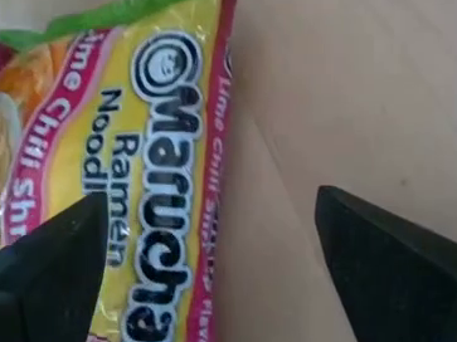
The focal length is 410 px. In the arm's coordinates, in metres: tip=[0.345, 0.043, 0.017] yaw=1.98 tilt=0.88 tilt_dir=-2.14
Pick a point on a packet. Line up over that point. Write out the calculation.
Packet: pixel (122, 152)
Spot straight below the gripper: (227, 212)
Gap right in the image: about -0.022 m
Gap up in the image: about 0.017 m
Image right, in the arm's axes = (cos(yaw), sin(yaw)) = (cos(1.98), sin(1.98)) = (-0.398, 0.917)
Image up, in the arm's axes = (-sin(yaw), cos(yaw)) = (-0.917, -0.398)
Move = gap right * image right + gap up * image up = -0.022 * (-0.398, 0.917) + 0.017 * (-0.917, -0.398) = (-0.007, -0.027) m
Goal = tip + move = (0.345, 0.043) + (-0.007, -0.027) = (0.338, 0.016) m
Length of the move = sqrt((-0.007)^2 + (-0.027)^2) = 0.028 m
Lined up to begin with (within 0.02 m)? 0.028 >= 0.02, so no
